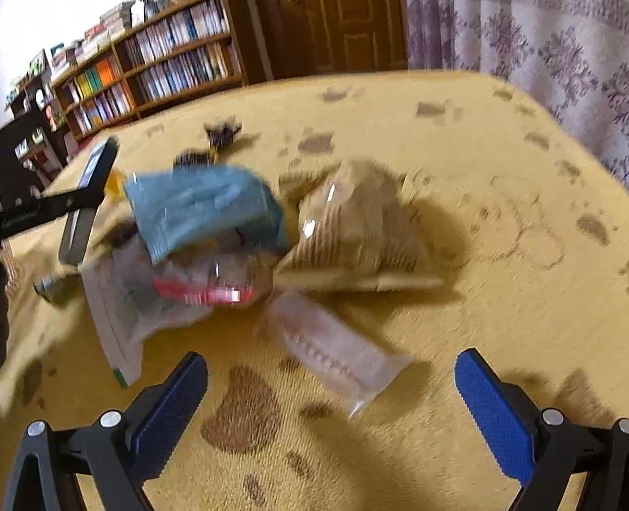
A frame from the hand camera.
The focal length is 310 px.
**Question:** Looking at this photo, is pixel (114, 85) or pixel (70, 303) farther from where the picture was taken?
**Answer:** pixel (114, 85)

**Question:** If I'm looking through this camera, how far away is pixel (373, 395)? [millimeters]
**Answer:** 110

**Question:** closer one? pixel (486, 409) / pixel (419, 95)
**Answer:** pixel (486, 409)

